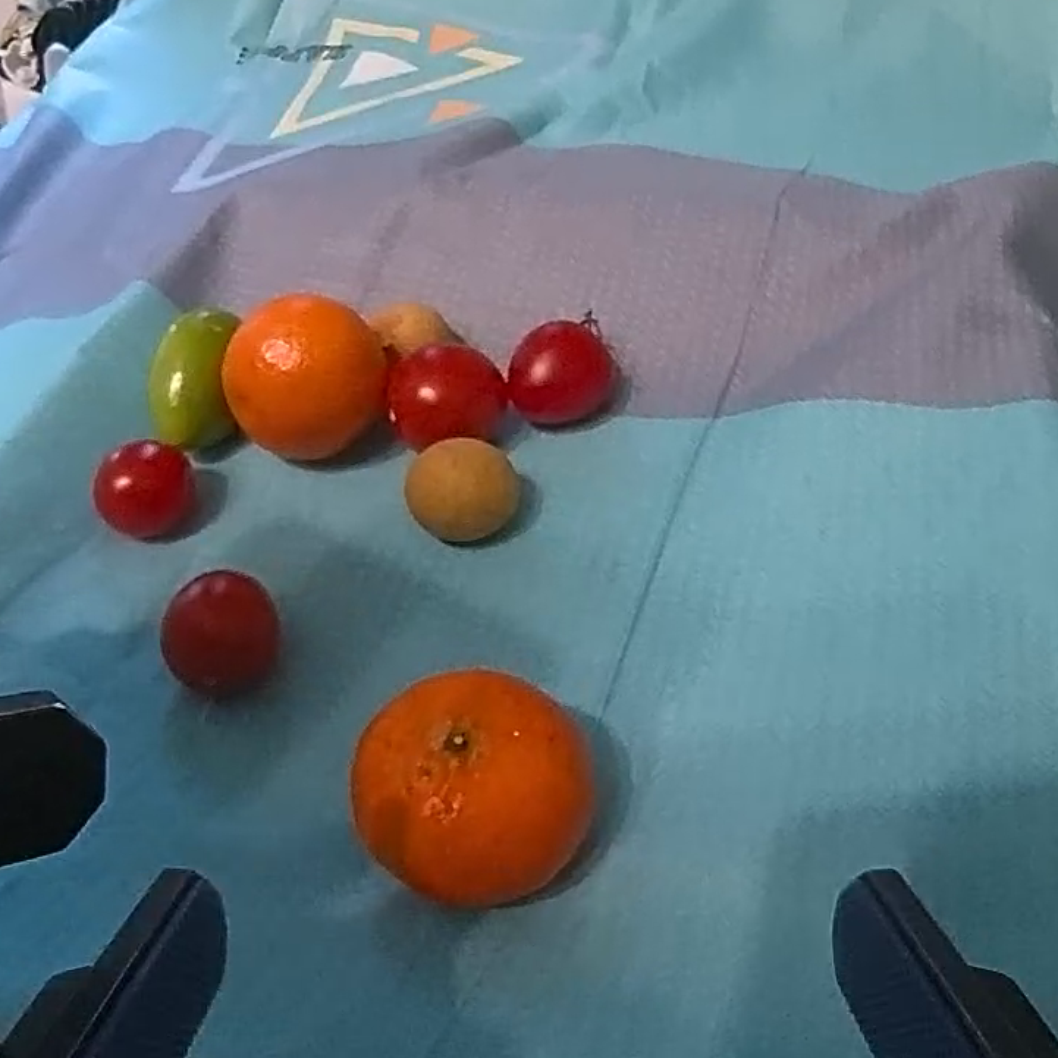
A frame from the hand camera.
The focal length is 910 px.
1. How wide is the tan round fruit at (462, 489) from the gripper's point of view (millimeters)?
Maybe 26 mm.
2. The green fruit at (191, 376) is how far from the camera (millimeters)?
235 mm, roughly.
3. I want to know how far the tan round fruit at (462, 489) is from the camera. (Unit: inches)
Its depth is about 8.2 in.
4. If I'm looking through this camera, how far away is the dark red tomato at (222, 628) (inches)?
I'd estimate 7.3 in.
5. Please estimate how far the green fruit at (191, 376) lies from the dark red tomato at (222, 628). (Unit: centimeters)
The distance is about 9.1 cm.
